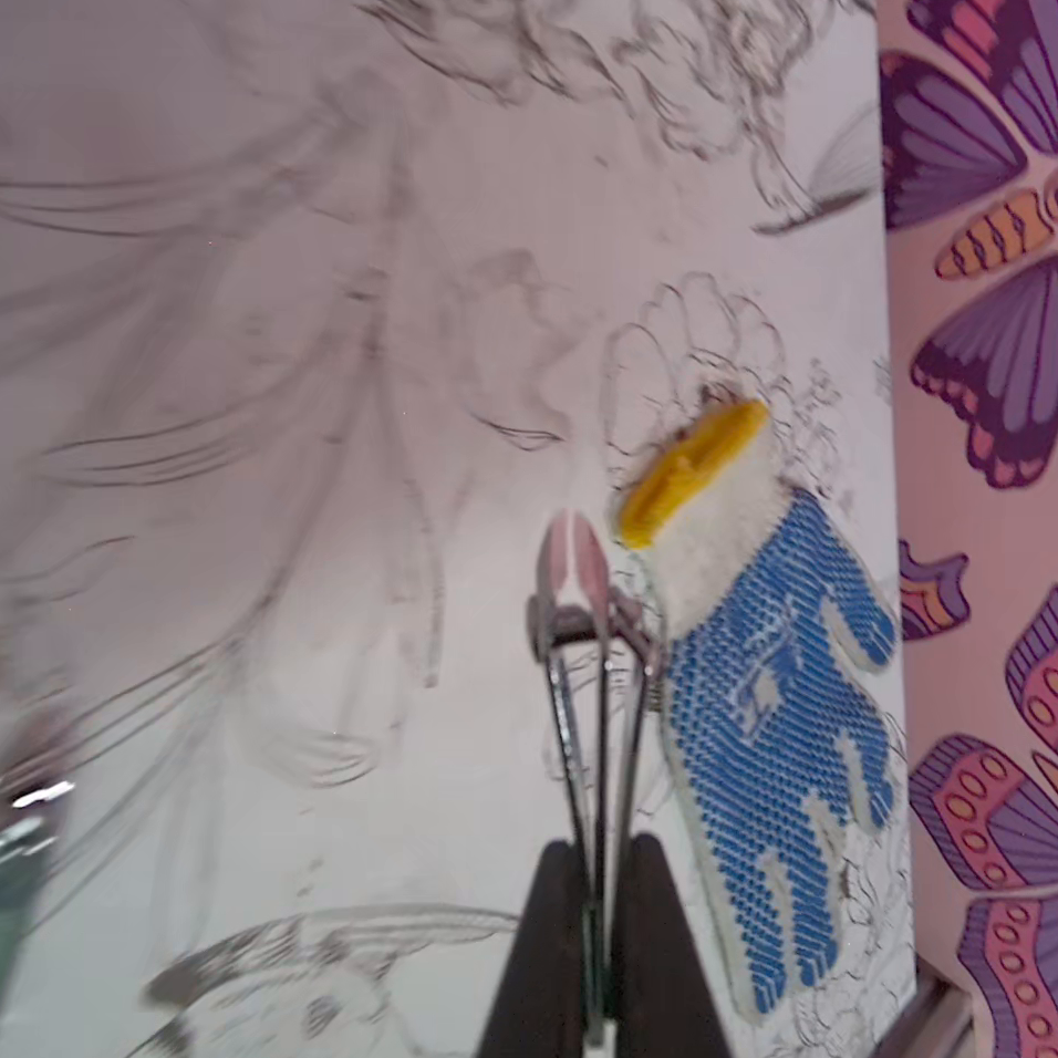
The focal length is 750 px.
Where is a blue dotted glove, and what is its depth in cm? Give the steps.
Position in the image: (774, 737)
Edge pixels: (776, 1003), (780, 518)
Apparent size = √((780 - 776)² + (1003 - 518)²) = 485 px
True size ≈ 17.8 cm
Distance from the camera = focal length × true size / apparent size = 750 × 17.8 / 485 = 27.5 cm
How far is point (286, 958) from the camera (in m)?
0.163
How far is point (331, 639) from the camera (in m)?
0.169
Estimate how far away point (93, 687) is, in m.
0.138
